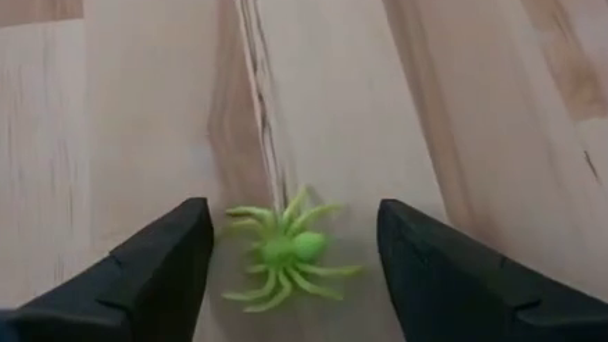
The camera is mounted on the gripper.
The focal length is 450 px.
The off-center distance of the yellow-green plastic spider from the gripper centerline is 0.2 cm left.
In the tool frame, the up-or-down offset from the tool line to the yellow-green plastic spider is 0.5 cm down.
